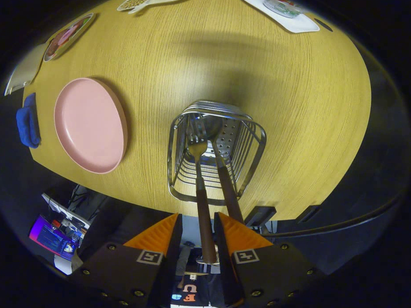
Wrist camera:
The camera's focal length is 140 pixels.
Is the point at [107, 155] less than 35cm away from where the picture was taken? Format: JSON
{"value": true}

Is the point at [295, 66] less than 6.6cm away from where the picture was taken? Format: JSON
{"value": false}

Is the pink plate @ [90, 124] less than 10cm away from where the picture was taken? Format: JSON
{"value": false}

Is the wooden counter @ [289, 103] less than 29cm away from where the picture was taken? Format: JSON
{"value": true}

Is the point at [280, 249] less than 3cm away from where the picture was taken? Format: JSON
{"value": false}

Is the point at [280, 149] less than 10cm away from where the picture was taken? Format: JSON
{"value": false}

